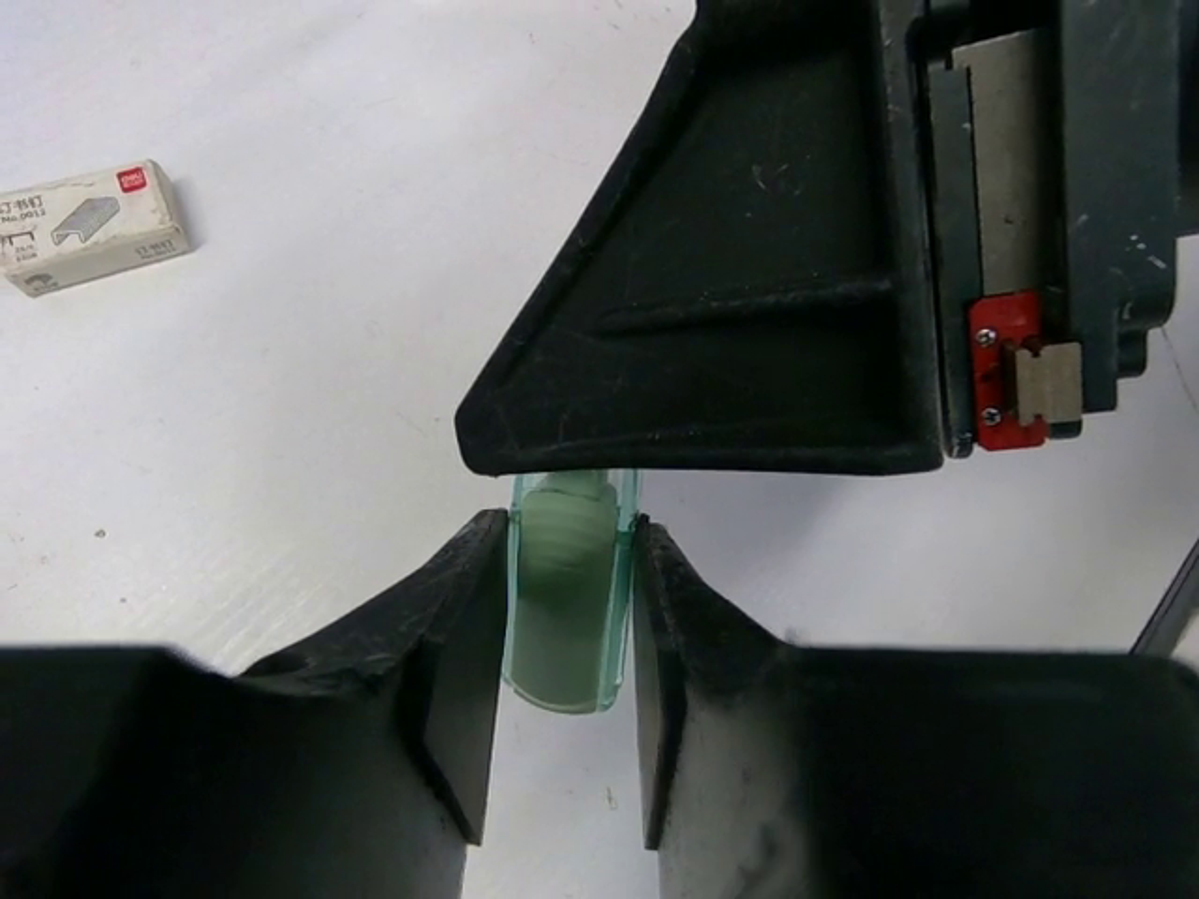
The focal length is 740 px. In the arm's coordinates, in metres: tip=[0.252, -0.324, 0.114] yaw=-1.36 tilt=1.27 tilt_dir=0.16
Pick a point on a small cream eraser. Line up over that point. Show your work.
Small cream eraser: at (81, 229)
Spot straight below the gripper: (569, 538)
Error right in the image: about -0.156 m
Error up in the image: about 0.116 m
Image right, in the arm's axes = (cos(yaw), sin(yaw)) = (cos(-1.36), sin(-1.36)) = (0.209, -0.978)
Image up, in the arm's axes = (-sin(yaw), cos(yaw)) = (0.978, 0.209)
Move = error right * image right + error up * image up = -0.156 * (0.209, -0.978) + 0.116 * (0.978, 0.209) = (0.081, 0.177) m
New position = tip + move = (0.252, -0.324) + (0.081, 0.177) = (0.333, -0.147) m
Distance to move = sqrt(0.081^2 + 0.177^2) = 0.195 m
Already lined up (within 0.02 m)? 0.195 >= 0.02, so no
